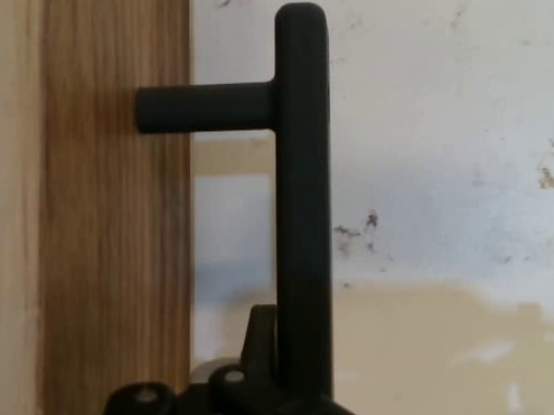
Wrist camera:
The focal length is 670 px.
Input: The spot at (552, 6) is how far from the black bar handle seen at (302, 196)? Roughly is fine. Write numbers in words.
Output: Fourteen centimetres.
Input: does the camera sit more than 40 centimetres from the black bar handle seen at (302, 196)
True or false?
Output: False.
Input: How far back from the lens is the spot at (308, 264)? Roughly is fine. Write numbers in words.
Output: Seventeen centimetres.
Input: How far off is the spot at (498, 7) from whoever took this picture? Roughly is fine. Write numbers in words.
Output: Twenty-five centimetres.
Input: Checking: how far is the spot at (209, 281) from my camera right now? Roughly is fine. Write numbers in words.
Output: Twenty-six centimetres.
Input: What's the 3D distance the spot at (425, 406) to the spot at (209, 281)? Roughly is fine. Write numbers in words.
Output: Nine centimetres.
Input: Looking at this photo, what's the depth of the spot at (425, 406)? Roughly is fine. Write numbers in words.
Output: Twenty-four centimetres.
